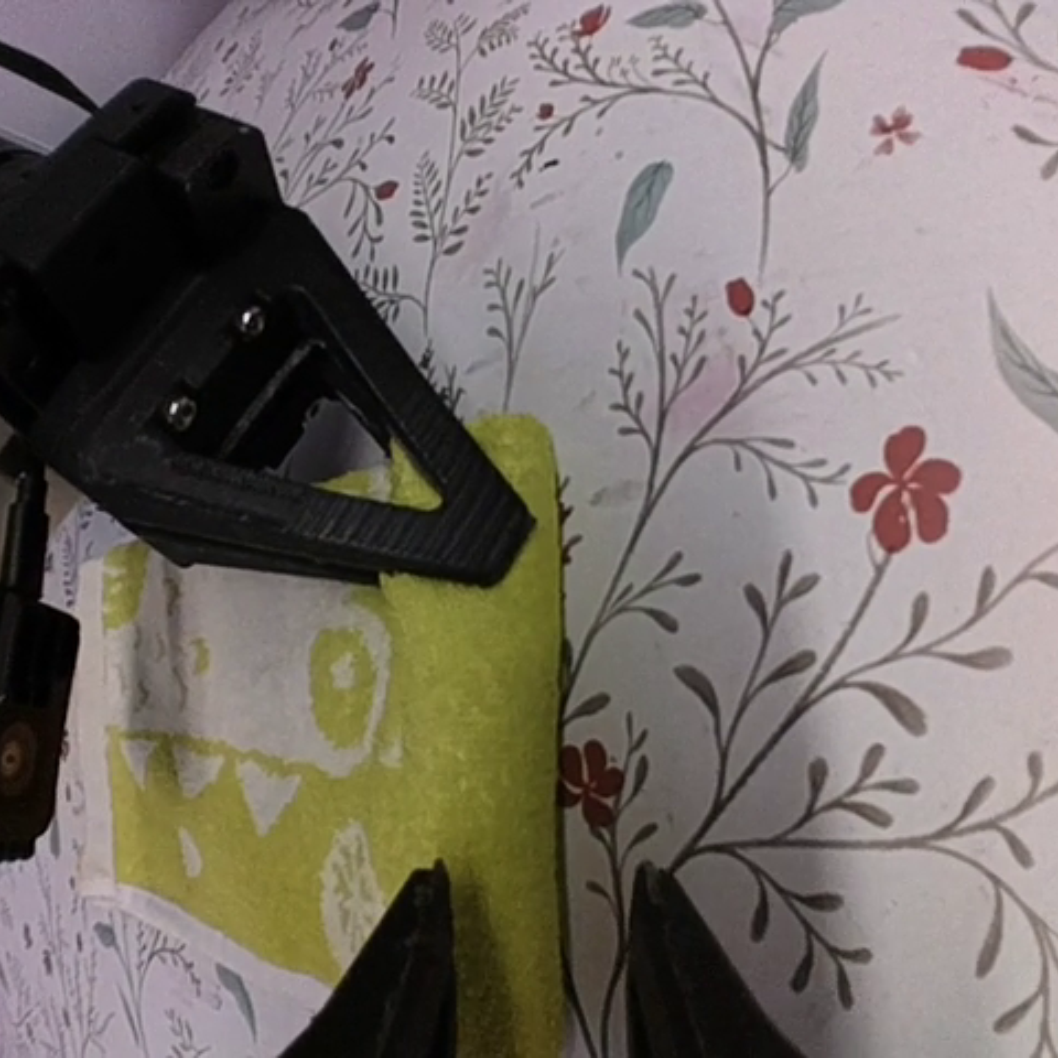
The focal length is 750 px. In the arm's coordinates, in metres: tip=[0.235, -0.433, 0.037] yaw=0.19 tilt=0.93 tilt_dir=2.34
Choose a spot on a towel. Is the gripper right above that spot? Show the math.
Towel: pixel (296, 739)
Going straight down, the gripper lands at: (650, 865)
Error right in the picture: about -0.085 m
Error up in the picture: about 0.020 m
Picture right, in the arm's axes = (cos(yaw), sin(yaw)) = (cos(0.19), sin(0.19)) = (0.982, 0.189)
Picture up, in the arm's axes = (-sin(yaw), cos(yaw)) = (-0.189, 0.982)
Move = error right * picture right + error up * picture up = -0.085 * (0.982, 0.189) + 0.020 * (-0.189, 0.982) = (-0.087, 0.004) m
Goal = tip + move = (0.235, -0.433) + (-0.087, 0.004) = (0.148, -0.429) m
Length of the move = sqrt((-0.087)^2 + 0.004^2) = 0.087 m
Lined up (within 0.02 m)? 0.087 >= 0.02, so no
